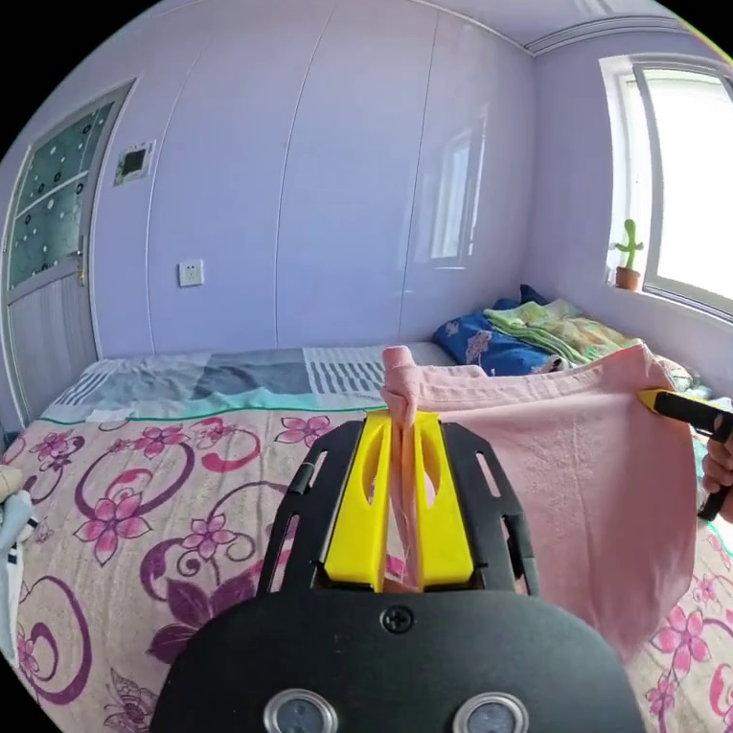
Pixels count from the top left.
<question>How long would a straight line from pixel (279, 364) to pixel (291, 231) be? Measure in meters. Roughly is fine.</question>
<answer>0.59 m</answer>
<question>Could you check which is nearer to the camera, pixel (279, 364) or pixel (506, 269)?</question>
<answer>Pixel (279, 364)</answer>
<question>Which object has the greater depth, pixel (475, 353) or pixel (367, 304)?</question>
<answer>Pixel (367, 304)</answer>
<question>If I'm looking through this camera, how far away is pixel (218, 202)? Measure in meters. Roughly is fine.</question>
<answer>0.98 m</answer>
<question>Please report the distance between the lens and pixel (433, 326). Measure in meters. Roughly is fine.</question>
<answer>1.41 m</answer>
